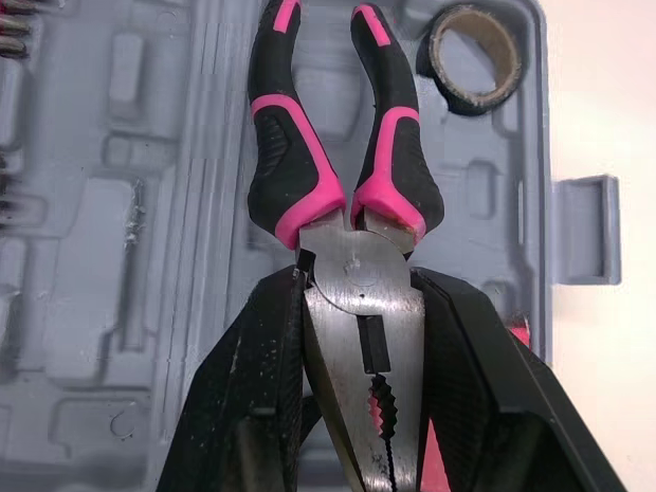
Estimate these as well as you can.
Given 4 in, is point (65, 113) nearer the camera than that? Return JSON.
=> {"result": false}
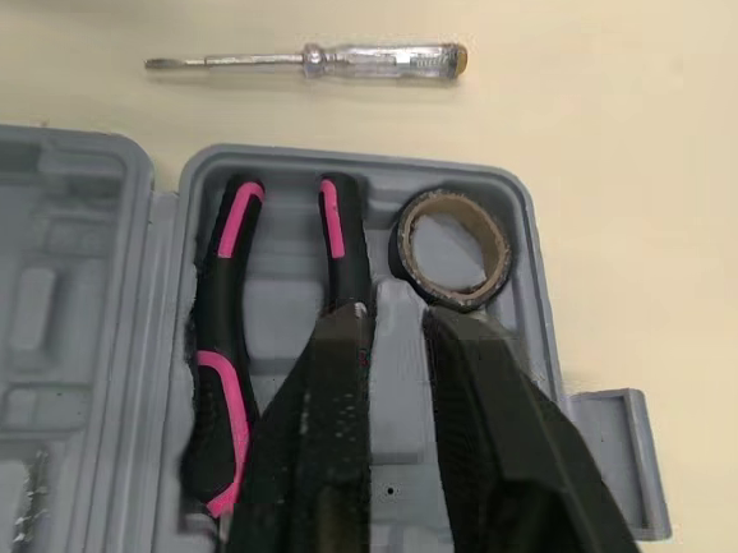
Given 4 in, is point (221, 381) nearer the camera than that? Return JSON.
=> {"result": false}
